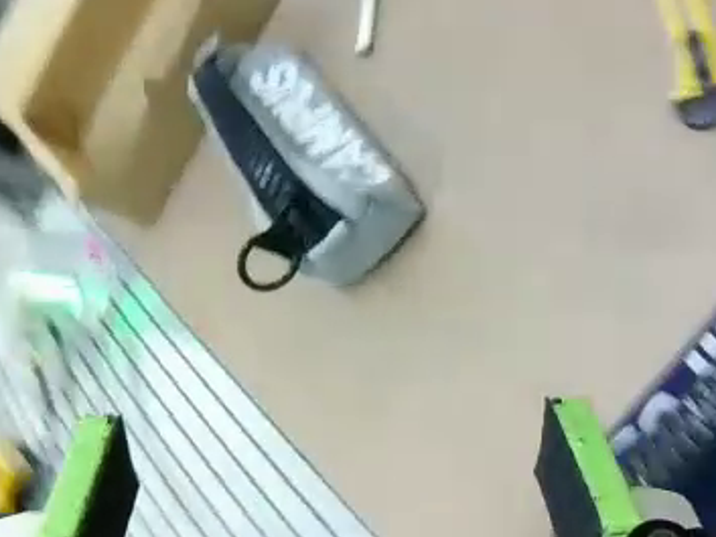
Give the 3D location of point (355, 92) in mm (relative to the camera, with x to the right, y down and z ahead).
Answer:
(0, -129, 532)

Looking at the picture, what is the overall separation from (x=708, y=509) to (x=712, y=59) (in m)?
0.24

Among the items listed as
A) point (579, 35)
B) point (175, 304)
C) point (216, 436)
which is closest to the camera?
point (579, 35)

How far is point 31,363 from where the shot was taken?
887 mm

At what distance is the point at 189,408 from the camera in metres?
0.77

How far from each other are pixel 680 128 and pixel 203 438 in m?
0.56

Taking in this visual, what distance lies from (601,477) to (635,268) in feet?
0.99

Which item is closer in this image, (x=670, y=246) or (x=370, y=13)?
(x=670, y=246)

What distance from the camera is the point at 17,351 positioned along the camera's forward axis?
2.911ft

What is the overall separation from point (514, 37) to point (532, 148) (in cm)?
8.1

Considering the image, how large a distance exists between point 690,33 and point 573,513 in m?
0.35

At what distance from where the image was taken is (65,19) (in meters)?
0.67

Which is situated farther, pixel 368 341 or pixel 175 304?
pixel 175 304

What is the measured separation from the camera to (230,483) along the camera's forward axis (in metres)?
0.71

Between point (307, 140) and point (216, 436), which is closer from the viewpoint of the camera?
point (307, 140)

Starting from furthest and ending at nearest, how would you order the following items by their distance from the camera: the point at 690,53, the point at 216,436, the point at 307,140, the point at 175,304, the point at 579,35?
the point at 216,436, the point at 175,304, the point at 307,140, the point at 579,35, the point at 690,53

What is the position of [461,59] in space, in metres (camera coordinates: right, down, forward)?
(0.072, -0.140, 0.484)

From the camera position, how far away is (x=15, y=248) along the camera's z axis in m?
0.85

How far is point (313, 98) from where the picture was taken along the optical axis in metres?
0.52

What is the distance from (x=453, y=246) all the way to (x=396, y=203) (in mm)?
45

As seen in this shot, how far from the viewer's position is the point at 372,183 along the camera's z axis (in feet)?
1.52

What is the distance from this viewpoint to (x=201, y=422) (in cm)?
75.1

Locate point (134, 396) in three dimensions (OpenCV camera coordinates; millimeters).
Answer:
(-256, 150, 819)
